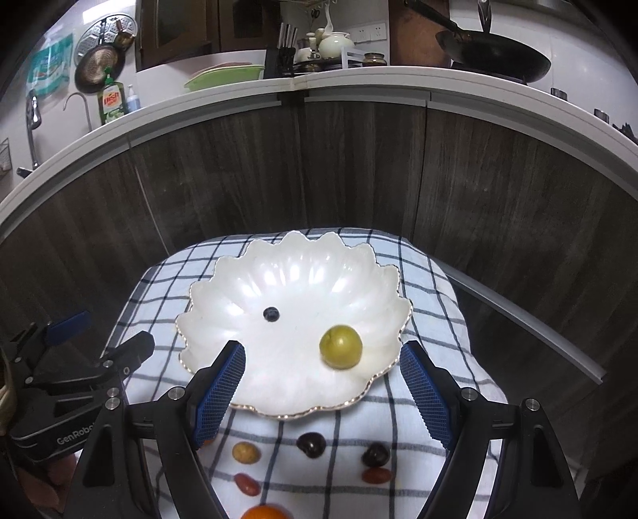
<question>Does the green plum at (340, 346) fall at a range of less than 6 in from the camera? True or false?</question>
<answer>false</answer>
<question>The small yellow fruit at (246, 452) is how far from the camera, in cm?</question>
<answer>18.5 cm</answer>
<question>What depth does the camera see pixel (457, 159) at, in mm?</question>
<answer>346 mm</answer>
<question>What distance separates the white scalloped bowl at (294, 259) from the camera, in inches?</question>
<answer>15.1 in</answer>
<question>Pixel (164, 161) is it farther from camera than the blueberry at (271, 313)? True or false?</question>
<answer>true</answer>
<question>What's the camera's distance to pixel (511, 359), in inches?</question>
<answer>16.4 in</answer>
